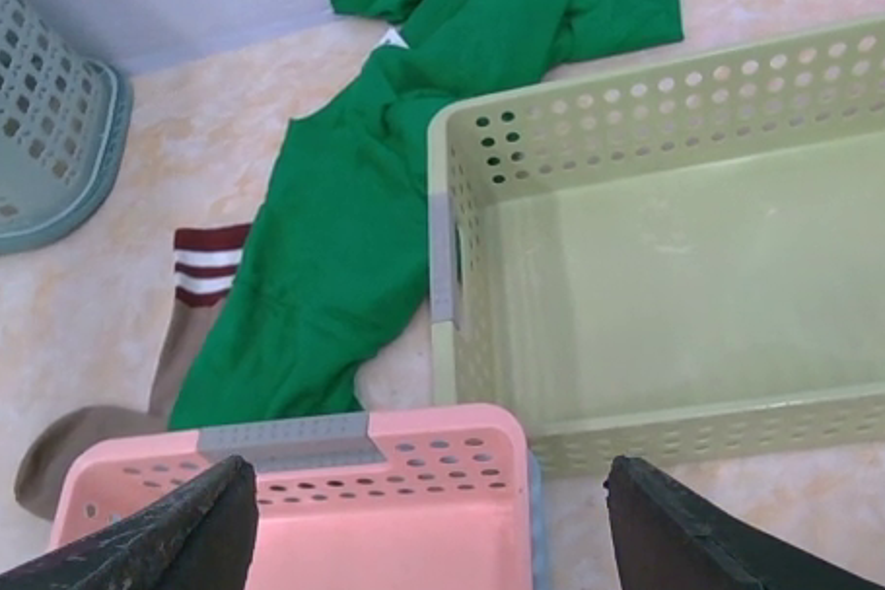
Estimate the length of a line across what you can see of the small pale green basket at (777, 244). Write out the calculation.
Physical size ≈ 21.2 cm
Opposite edges: (729, 49), (779, 449)
Size in the image = √((779 − 729)² + (449 − 49)²) = 403 px
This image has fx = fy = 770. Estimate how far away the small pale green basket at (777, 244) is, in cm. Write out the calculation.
Distance from the camera = focal length × physical size / size in the image = 770 × 21.2 / 403 = 40.5 cm
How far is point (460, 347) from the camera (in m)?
0.370
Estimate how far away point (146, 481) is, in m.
0.356
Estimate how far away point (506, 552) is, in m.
0.361
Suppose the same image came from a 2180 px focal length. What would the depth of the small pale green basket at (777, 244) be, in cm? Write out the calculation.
Distance from the camera = focal length × physical size / size in the image = 2180 × 21.2 / 403 = 114.7 cm
